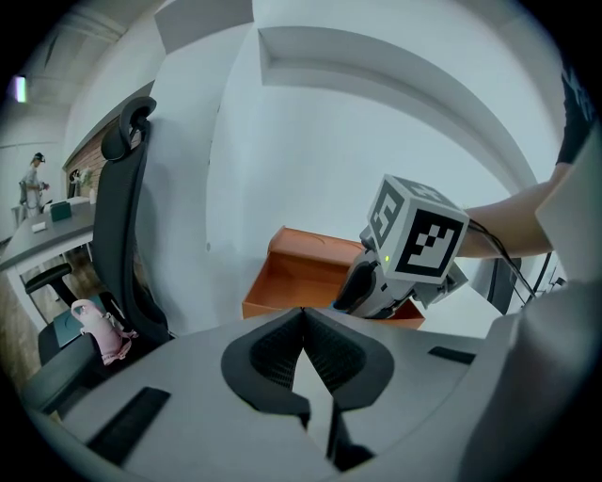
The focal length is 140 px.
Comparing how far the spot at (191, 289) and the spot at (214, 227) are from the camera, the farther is the spot at (191, 289).
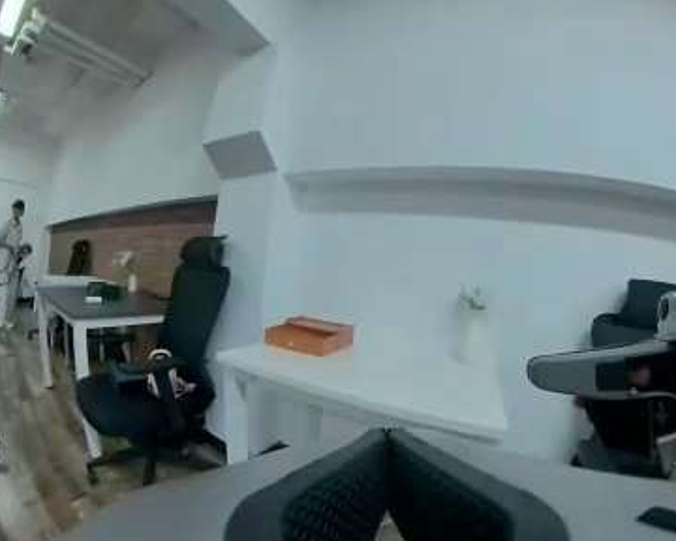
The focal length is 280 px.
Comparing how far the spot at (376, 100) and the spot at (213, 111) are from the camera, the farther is the spot at (213, 111).
